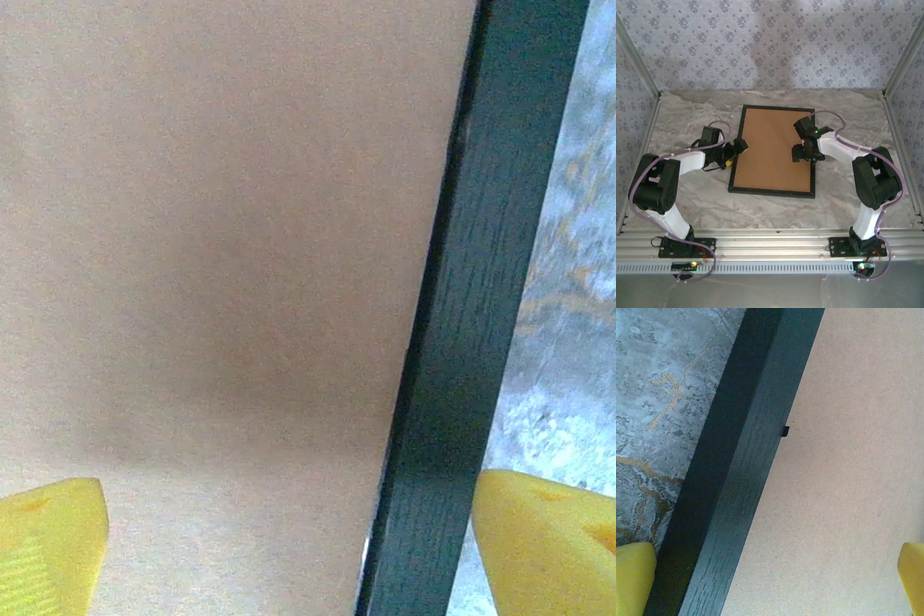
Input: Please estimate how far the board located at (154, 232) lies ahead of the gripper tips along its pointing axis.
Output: about 4.6 centimetres
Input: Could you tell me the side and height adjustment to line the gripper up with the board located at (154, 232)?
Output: 3.2 centimetres to the left, then 3.8 centimetres up
